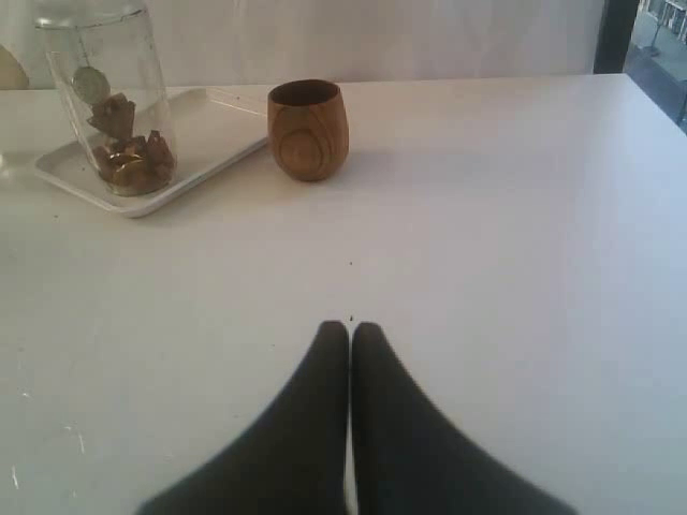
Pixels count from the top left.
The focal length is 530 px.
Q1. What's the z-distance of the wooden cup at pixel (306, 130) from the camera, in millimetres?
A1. 443 millimetres

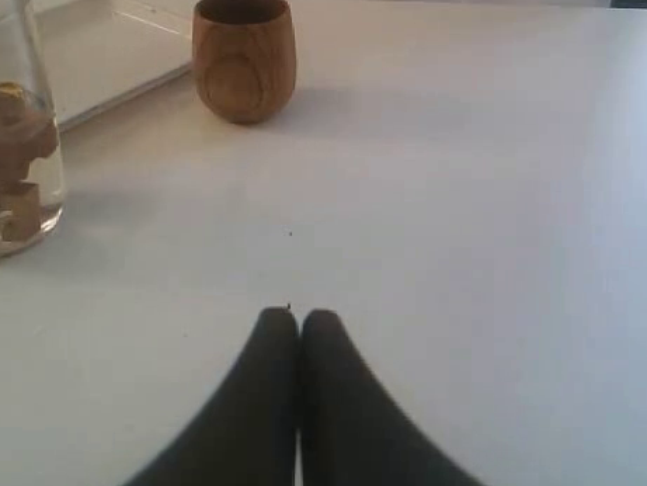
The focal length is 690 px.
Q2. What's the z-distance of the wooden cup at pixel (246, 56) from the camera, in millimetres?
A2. 455 millimetres

